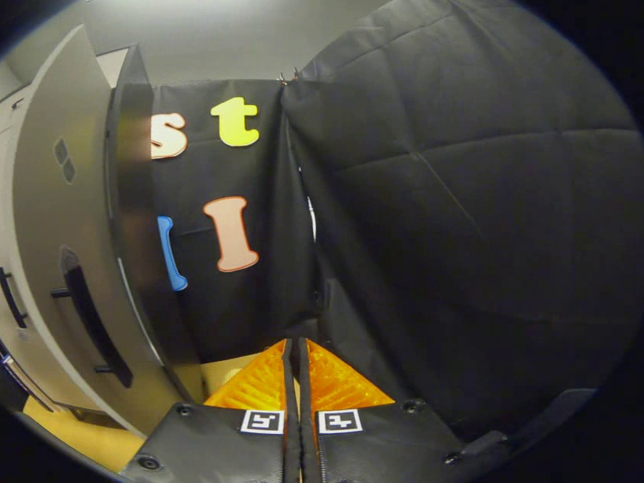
larger camera distance the spot at pixel (338,272) or the spot at pixel (410,237) ... The spot at pixel (338,272)
the spot at pixel (374,350) depth from viewpoint ... 80.6 centimetres
the spot at pixel (303,183) depth ... 97.3 centimetres
the spot at pixel (275,176) distance from lens ... 98.5 centimetres
the spot at pixel (161,95) depth ... 69.9 centimetres
range the spot at pixel (374,350) to the spot at pixel (303,183) ... 78.4 centimetres
camera-to-spot at pixel (132,229) distance ... 33.7 centimetres
the spot at pixel (338,272) distance from the spot at pixel (410,237) ... 39.5 centimetres
